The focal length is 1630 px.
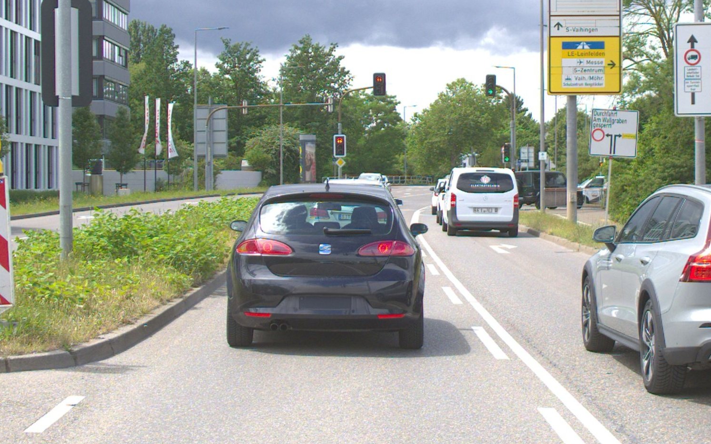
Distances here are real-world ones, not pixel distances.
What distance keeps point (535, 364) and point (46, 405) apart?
14.5ft

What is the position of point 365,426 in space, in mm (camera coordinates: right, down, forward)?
(62, 1244, 10013)

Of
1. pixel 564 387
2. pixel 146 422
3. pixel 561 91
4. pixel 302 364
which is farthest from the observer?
pixel 561 91

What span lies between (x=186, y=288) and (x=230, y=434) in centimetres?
861

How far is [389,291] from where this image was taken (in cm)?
1339

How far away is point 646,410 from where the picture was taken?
10.8 metres

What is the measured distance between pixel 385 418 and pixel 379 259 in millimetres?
3258

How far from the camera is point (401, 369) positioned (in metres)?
13.0

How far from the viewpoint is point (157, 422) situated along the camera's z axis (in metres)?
10.1

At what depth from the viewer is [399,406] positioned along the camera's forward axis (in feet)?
35.6

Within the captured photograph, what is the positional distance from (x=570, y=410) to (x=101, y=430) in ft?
10.3

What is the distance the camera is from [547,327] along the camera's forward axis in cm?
1681

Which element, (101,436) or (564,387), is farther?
(564,387)

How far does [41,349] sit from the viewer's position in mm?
12558

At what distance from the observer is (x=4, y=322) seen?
1369cm

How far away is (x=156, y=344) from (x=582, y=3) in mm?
36285

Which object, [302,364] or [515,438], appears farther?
[302,364]

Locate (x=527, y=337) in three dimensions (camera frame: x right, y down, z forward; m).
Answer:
(1.66, 1.11, 15.74)

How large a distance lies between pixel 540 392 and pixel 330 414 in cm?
194

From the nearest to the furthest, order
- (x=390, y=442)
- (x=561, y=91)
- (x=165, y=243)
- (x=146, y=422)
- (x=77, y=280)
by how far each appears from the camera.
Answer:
(x=390, y=442) → (x=146, y=422) → (x=77, y=280) → (x=165, y=243) → (x=561, y=91)

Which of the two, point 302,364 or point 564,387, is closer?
point 564,387

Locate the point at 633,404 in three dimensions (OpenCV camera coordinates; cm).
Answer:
(188, 123, 1107)

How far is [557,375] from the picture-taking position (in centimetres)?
1271
